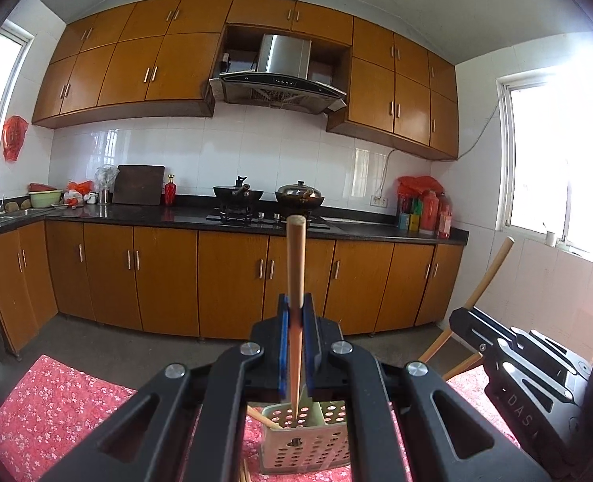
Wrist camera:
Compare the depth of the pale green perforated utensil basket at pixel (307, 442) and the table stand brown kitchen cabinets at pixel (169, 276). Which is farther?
The table stand brown kitchen cabinets
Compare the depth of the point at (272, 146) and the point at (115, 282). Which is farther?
The point at (272, 146)
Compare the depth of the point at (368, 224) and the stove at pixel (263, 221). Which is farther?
The point at (368, 224)
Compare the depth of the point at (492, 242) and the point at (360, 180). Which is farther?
The point at (360, 180)
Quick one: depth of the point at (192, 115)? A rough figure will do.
Approximately 147 cm
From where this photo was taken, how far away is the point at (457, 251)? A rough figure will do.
Approximately 158 cm
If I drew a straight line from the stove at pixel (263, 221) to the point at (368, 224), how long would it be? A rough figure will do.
Approximately 89 cm
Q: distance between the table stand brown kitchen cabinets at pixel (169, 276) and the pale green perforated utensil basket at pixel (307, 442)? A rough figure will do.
Approximately 120 cm
